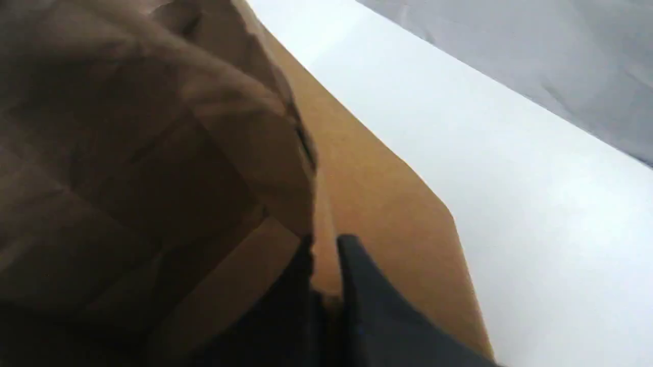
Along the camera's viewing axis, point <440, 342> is 7 centimeters out.
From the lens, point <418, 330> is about 7 centimeters away.
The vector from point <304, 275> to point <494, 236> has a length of 23 centimeters.
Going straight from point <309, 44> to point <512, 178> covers 23 centimeters.
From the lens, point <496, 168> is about 32 centimeters away.
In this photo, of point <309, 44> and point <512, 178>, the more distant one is point <309, 44>.
